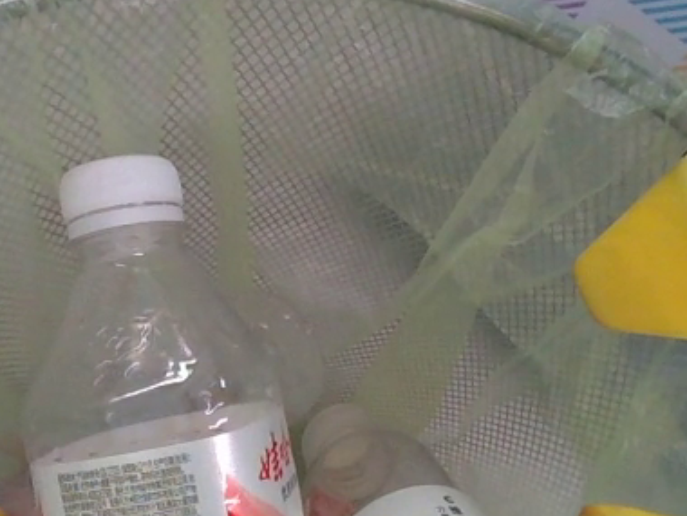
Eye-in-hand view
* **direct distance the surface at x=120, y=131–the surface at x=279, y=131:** 4.6 centimetres
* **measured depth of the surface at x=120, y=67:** 17.2 centimetres
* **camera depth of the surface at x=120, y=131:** 18.5 centimetres
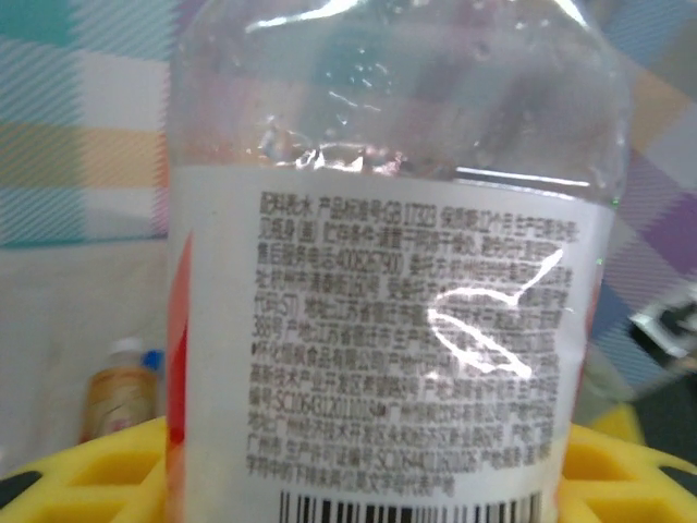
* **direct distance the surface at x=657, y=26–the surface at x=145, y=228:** 79.8 centimetres
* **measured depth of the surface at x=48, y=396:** 43.3 centimetres
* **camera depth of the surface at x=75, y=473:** 6.2 centimetres
